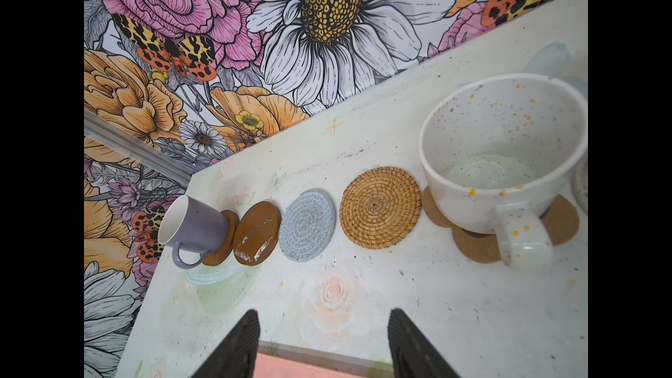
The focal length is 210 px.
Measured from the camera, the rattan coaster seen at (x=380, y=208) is 26.9 cm away.
